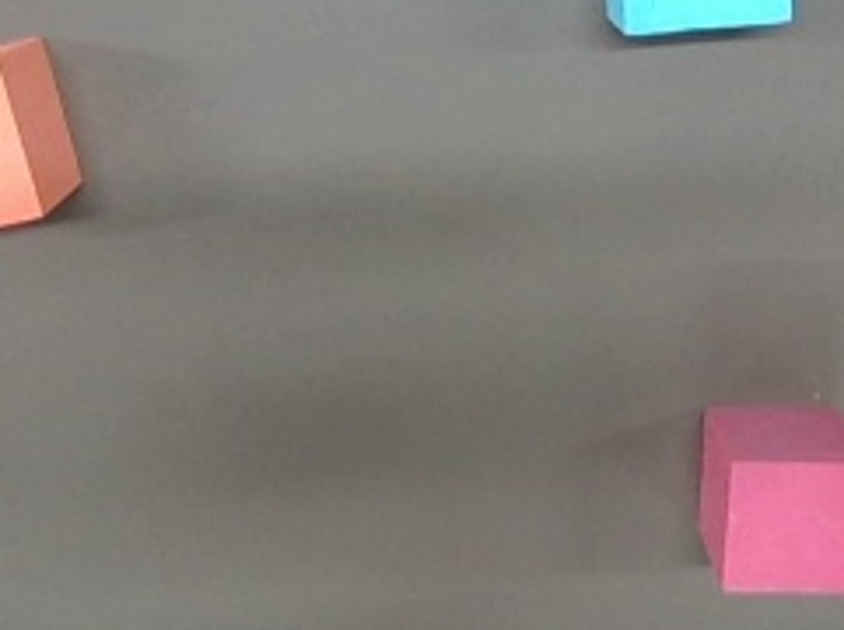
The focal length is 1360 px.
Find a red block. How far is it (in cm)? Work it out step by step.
Pixel: (786, 470)
Endpoints: (787, 407), (787, 593)
Apparent size = 593 − 407 = 186 px
Physical size ≈ 7.9 cm
Distance from the camera = focal length × physical size / apparent size = 1360 × 7.9 / 186 = 57.8 cm
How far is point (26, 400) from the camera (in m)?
0.597
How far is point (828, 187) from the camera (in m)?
0.575
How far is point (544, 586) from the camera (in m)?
0.626
